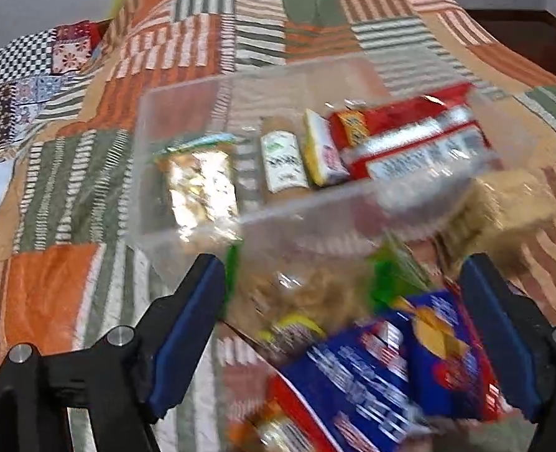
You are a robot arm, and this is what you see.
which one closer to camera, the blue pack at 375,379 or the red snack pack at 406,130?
The blue pack
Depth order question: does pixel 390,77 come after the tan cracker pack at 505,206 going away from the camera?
Yes
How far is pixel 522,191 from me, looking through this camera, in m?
0.188 metres
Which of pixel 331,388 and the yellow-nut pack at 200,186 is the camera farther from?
The yellow-nut pack at 200,186
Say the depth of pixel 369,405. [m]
0.138 metres
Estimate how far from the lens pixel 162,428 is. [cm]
19.5 centimetres
